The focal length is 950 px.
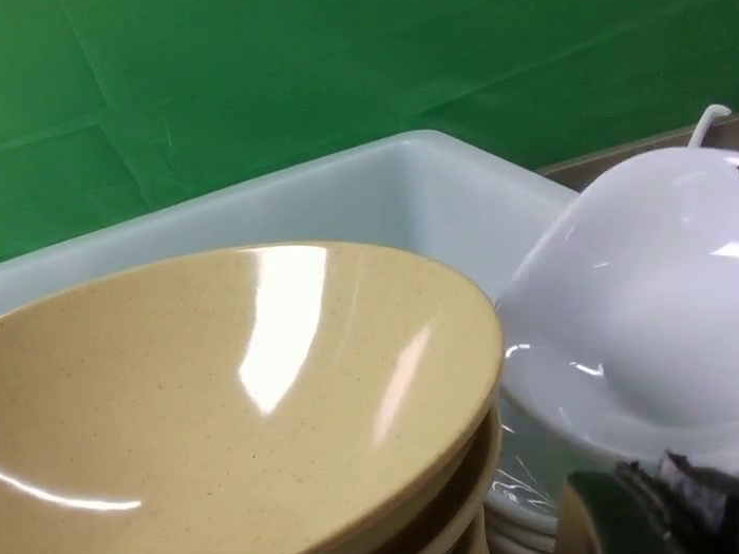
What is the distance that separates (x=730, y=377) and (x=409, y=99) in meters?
0.375

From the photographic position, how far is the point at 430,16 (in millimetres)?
647

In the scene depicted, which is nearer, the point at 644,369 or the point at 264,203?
the point at 644,369

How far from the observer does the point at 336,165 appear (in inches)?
24.66

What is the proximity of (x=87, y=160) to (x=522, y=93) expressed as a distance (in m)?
0.305

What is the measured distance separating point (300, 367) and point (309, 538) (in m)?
0.136

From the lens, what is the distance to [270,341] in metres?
0.346

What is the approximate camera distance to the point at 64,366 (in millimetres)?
345

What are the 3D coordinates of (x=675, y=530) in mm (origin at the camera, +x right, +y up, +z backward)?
(32, -27, -104)

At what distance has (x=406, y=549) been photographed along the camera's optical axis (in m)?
0.226

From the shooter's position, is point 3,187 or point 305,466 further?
point 3,187

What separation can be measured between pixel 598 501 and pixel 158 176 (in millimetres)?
551

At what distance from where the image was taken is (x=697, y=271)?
36.3 centimetres

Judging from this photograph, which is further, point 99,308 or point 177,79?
point 177,79

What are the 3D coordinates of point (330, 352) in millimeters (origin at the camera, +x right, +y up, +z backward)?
(-13, -26, -331)

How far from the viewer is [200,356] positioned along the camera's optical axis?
0.352 metres

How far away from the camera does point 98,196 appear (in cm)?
61.8

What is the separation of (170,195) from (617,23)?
0.333 meters

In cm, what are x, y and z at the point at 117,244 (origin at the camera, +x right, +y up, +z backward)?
(-16.0, 2.1, -59.5)

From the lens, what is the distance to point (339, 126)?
65.4cm

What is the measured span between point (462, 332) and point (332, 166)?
362 millimetres
